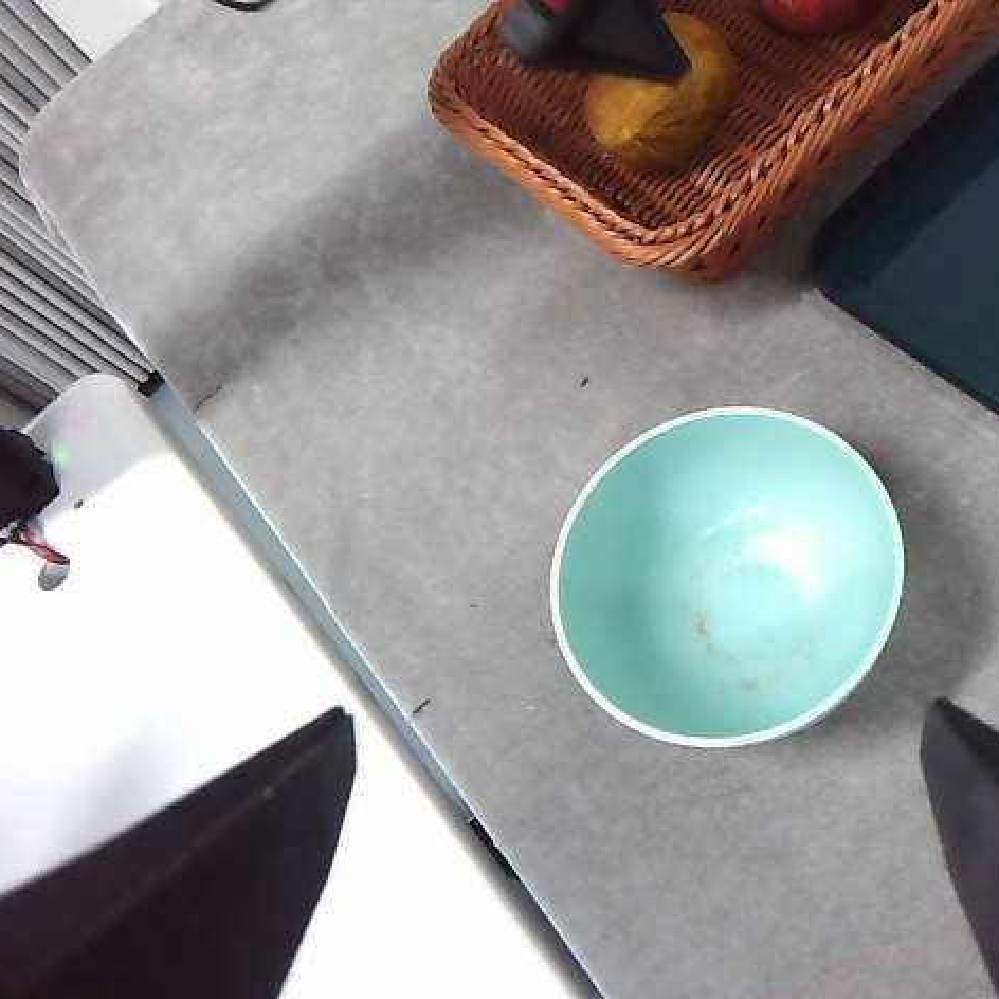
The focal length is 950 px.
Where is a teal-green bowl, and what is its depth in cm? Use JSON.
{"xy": [729, 566], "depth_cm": 37.0}
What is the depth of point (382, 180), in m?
0.529
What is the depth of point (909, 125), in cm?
43.5
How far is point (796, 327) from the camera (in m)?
0.412
